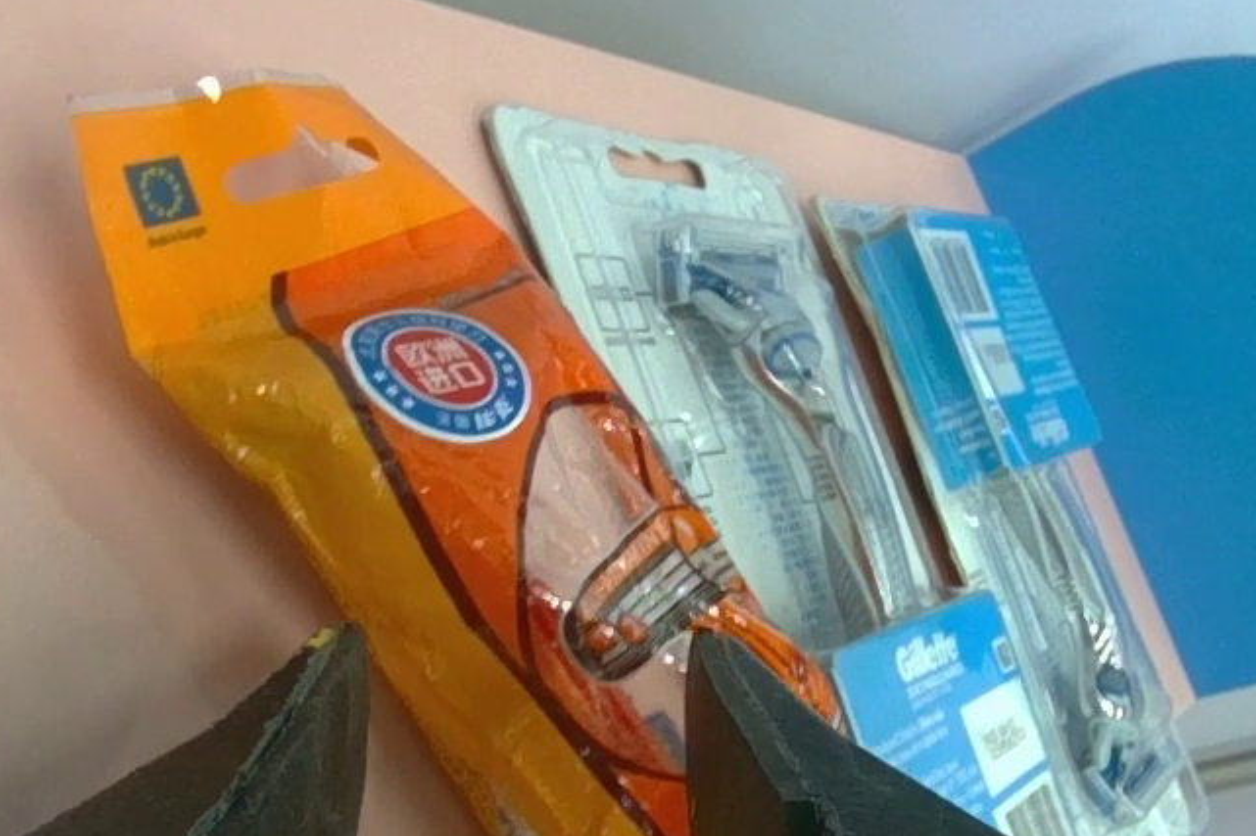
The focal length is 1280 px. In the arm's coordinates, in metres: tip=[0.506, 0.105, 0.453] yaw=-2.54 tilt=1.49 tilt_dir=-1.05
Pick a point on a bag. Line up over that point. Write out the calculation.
Bag: pixel (434, 423)
Spot straight below the gripper: (488, 669)
Gap right in the image ≈ -0.013 m
Gap up in the image ≈ 0.027 m
Image right, in the arm's axes = (cos(yaw), sin(yaw)) = (cos(-2.54), sin(-2.54)) = (-0.824, -0.566)
Image up, in the arm's axes = (-sin(yaw), cos(yaw)) = (0.566, -0.824)
Move = gap right × image right + gap up × image up = -0.013 × (-0.824, -0.566) + 0.027 × (0.566, -0.824) = (0.026, -0.015) m
Target = tip + move = (0.506, 0.105) + (0.026, -0.015) = (0.532, 0.090) m
Distance to move = √(0.026² + (-0.015)²) = 0.030 m
Lined up already (within 0.02 m)? 0.030 ≥ 0.02, so no
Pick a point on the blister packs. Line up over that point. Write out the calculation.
Blister packs: pixel (788, 423)
Spot straight below the gripper: (488, 669)
Gap right in the image ≈ 0.098 m
Gap up in the image ≈ 0.094 m
Image right, in the arm's axes = (cos(yaw), sin(yaw)) = (cos(-2.54), sin(-2.54)) = (-0.824, -0.566)
Image up, in the arm's axes = (-sin(yaw), cos(yaw)) = (0.566, -0.824)
Move = gap right × image right + gap up × image up = 0.098 × (-0.824, -0.566) + 0.094 × (0.566, -0.824) = (-0.028, -0.133) m
Target = tip + move = (0.506, 0.105) + (-0.028, -0.133) = (0.478, -0.028) m
Distance to move = √((-0.028)² + (-0.133)²) = 0.136 m
Lined up already (within 0.02 m)? 0.136 ≥ 0.02, so no
